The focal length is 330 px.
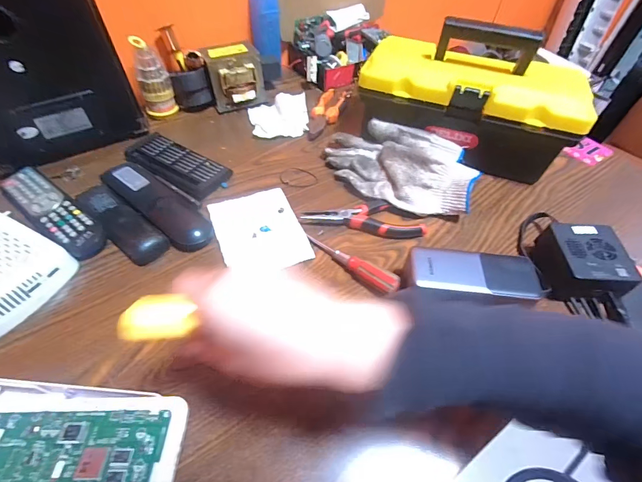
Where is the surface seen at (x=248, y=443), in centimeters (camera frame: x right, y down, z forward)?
(-6.3, 17.5, 28.9)

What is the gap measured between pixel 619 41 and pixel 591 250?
124.6cm

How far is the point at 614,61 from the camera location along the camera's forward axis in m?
1.152

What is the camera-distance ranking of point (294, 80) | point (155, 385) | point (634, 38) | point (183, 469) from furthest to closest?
1. point (634, 38)
2. point (294, 80)
3. point (155, 385)
4. point (183, 469)

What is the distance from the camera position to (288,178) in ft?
1.578

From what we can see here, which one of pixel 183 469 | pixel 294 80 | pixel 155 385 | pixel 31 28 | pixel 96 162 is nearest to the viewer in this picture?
pixel 183 469

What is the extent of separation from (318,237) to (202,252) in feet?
0.462

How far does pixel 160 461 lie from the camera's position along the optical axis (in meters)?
0.249

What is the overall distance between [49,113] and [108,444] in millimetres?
399

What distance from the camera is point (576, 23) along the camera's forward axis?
1.037 m

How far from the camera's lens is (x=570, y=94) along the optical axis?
41.9cm

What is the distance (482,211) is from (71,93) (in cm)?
55.6

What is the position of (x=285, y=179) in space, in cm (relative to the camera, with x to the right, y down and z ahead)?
(-5.0, -8.8, 47.9)

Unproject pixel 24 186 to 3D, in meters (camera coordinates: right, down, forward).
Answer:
(-0.361, -0.067, 0.407)

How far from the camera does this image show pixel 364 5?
0.658 meters

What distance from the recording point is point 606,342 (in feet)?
0.624

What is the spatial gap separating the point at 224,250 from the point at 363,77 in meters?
0.290

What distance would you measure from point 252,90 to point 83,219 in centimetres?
32.4

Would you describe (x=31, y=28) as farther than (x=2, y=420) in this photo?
Yes

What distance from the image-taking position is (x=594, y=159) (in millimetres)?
530

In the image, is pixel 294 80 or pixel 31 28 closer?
pixel 31 28

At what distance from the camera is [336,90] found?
593mm

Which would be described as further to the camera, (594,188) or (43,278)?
(594,188)
